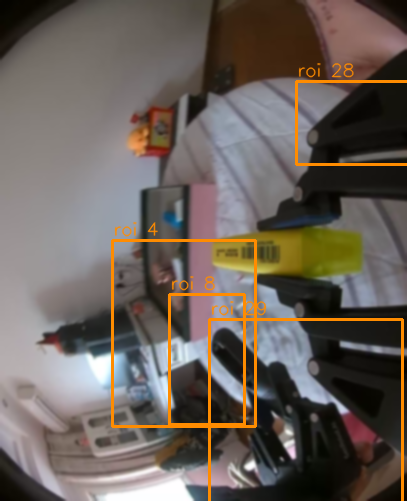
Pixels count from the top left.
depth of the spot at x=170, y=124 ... 101.2 centimetres
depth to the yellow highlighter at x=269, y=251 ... 9.9 centimetres
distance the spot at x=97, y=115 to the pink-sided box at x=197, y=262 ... 135.7 centimetres
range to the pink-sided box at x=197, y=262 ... 29.5 centimetres
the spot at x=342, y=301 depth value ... 14.8 centimetres
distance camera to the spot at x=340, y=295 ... 6.4 centimetres
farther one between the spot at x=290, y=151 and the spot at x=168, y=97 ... the spot at x=168, y=97
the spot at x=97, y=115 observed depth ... 86.3 centimetres
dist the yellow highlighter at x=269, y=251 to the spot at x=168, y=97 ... 162.3 centimetres
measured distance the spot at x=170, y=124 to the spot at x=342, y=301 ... 129.6 centimetres
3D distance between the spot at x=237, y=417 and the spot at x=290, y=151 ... 222.1 centimetres
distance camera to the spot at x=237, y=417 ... 146.1 centimetres
